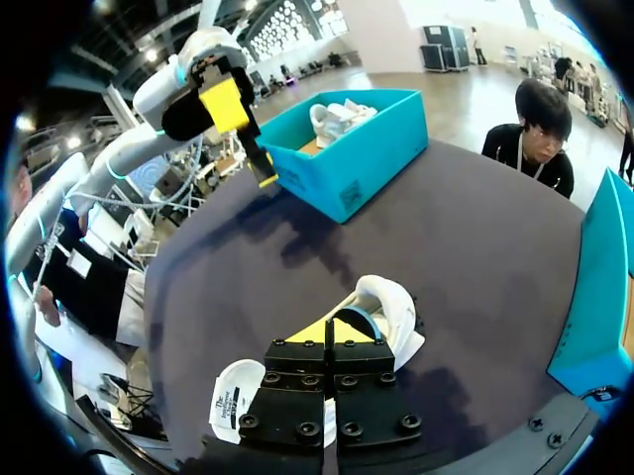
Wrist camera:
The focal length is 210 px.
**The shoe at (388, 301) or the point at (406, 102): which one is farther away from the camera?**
The point at (406, 102) is the farther one.

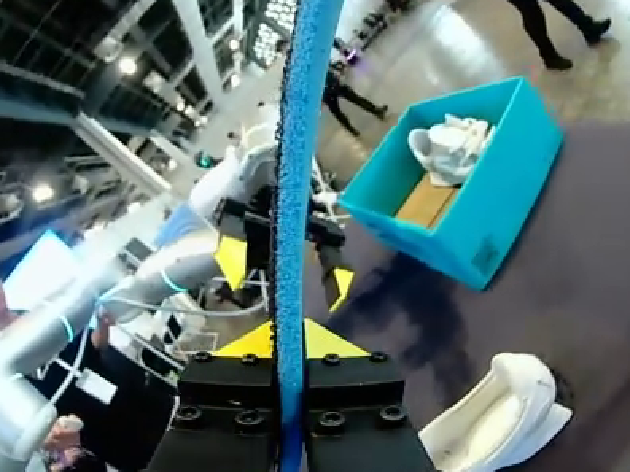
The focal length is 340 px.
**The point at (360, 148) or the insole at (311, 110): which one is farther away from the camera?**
The point at (360, 148) is the farther one.

